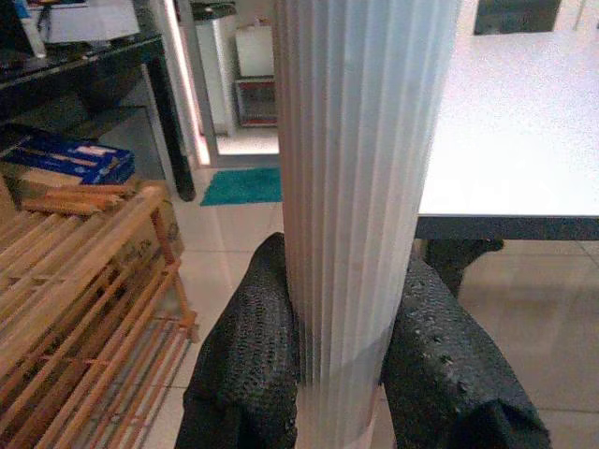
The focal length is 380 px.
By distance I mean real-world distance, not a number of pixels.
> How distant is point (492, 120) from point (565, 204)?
14.7 cm
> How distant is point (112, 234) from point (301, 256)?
69.4 cm
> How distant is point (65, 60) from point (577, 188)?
109.0 cm
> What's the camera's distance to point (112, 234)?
67.2 cm
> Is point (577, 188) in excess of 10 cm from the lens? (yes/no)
yes
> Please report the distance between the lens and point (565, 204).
21.9 cm
